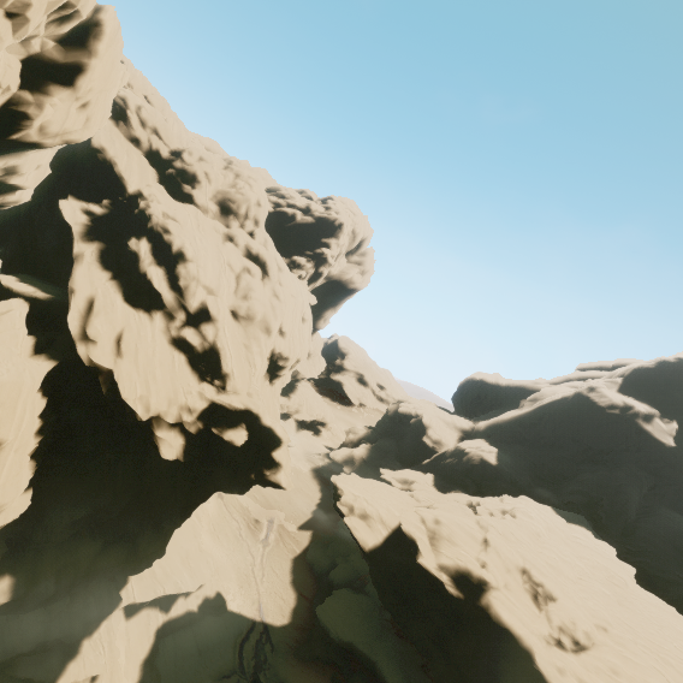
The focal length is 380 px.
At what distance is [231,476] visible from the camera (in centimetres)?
3163

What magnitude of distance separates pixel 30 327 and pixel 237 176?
29.4m

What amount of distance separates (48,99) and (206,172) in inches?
955

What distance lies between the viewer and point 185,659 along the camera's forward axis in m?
34.2

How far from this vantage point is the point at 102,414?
28.5m

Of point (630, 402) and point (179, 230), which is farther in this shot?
point (630, 402)

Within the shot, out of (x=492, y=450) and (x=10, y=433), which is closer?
(x=10, y=433)

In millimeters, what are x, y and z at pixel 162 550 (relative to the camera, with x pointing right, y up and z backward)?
(-15035, -17488, -32190)

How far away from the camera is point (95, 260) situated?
31.6m

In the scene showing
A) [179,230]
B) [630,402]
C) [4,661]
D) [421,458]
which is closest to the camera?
[4,661]

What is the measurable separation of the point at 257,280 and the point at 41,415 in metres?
21.9

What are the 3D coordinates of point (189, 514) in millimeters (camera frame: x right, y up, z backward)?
(-13260, -14963, -33327)

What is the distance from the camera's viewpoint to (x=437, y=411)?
74.2 metres

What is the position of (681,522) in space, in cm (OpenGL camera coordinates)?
(4399, -2342, -5083)

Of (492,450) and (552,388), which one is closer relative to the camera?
(492,450)

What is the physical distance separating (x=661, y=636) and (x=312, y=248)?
56992mm

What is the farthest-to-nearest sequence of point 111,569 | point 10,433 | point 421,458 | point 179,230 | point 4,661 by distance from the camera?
point 421,458 → point 179,230 → point 111,569 → point 4,661 → point 10,433

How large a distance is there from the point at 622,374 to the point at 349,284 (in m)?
50.3

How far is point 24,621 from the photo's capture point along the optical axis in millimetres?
26197

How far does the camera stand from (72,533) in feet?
85.6

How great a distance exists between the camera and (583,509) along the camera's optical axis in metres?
52.7

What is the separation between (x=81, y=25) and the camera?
22128 millimetres

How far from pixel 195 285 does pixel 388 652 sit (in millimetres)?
40016
